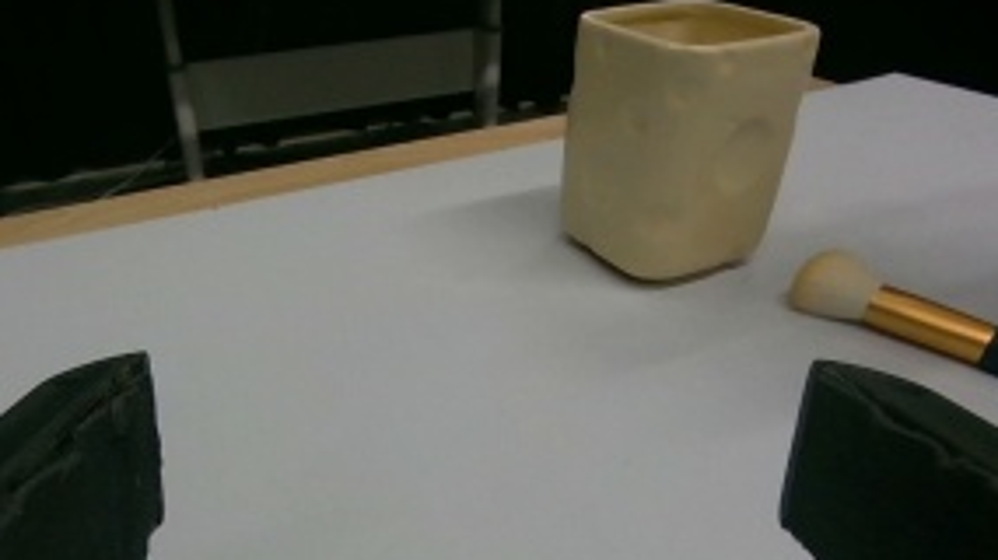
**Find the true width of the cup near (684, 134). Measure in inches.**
4 in or so.

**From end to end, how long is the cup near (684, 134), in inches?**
Around 6 in long.

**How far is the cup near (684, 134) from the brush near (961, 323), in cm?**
Estimated: 14 cm.

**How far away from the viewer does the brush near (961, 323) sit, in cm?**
I'd say 31 cm.

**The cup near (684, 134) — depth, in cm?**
Close to 32 cm.

